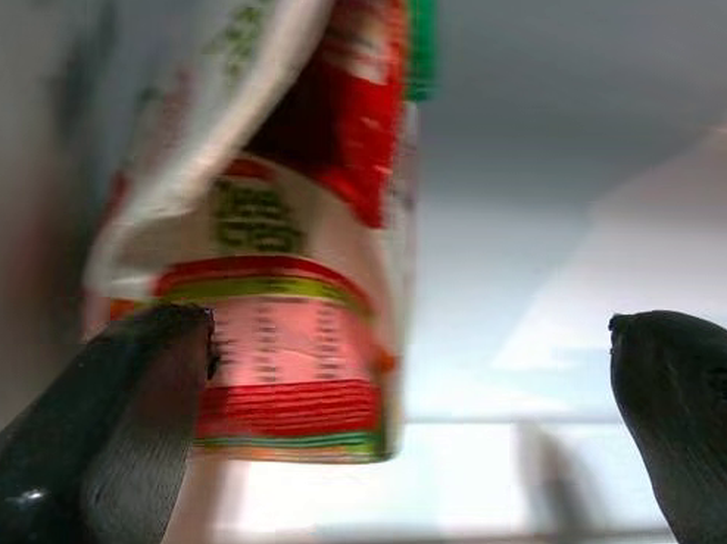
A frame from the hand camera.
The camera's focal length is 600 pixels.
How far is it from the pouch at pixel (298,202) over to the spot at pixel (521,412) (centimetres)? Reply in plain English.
8.5 cm
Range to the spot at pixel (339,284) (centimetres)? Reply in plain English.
The spot at pixel (339,284) sits about 12.3 cm away.
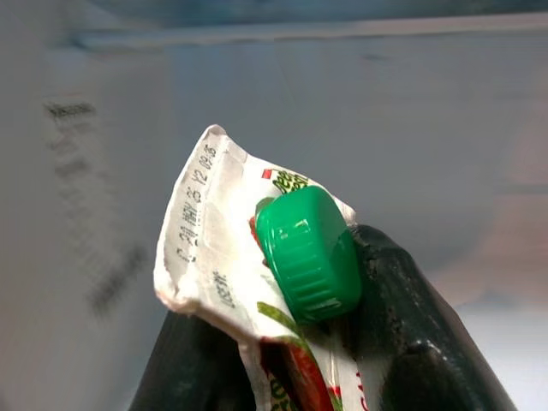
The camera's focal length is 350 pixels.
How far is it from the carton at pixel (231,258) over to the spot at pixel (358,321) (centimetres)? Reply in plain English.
2.9 cm
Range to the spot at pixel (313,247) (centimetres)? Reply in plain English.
The spot at pixel (313,247) sits about 6.7 cm away.
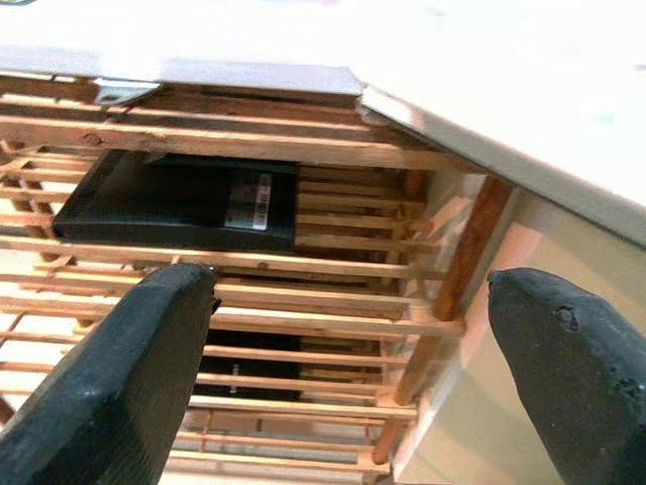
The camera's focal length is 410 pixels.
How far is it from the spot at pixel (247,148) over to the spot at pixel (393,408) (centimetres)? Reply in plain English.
46.2 cm
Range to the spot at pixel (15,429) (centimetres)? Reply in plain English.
The spot at pixel (15,429) sits about 5.4 cm away.
